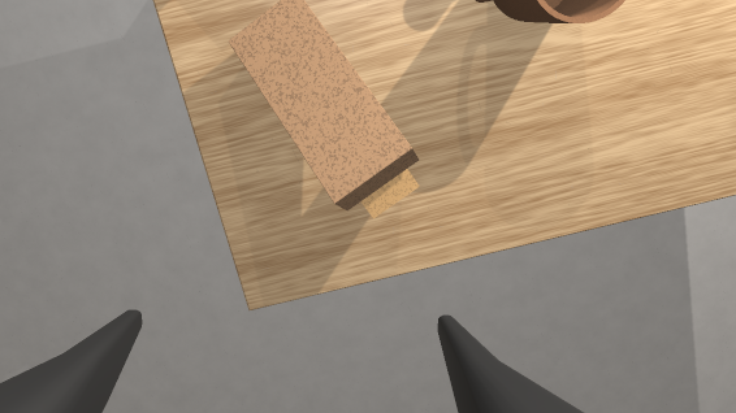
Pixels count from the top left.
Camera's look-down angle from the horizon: 72 deg
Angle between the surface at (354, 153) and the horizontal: 31 deg
